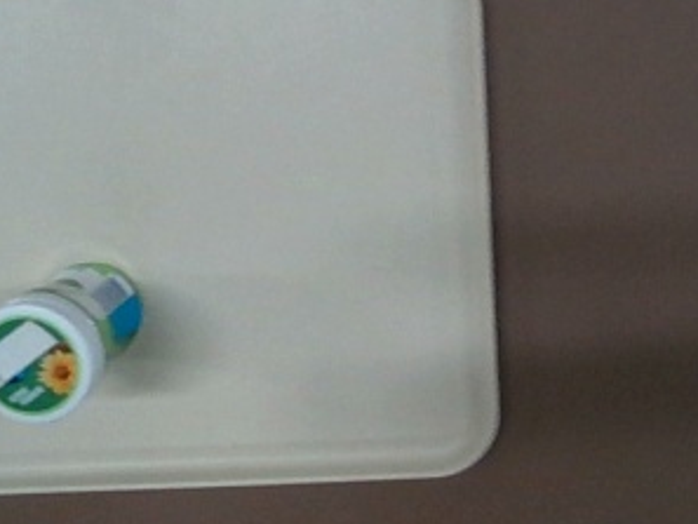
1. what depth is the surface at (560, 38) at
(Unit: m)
0.426 meters
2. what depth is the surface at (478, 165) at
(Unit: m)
0.441 meters
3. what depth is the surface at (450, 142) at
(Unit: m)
0.440 meters
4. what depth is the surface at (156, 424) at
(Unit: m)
0.487 meters
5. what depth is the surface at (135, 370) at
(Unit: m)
0.481 meters
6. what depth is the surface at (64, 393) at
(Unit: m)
0.389 meters
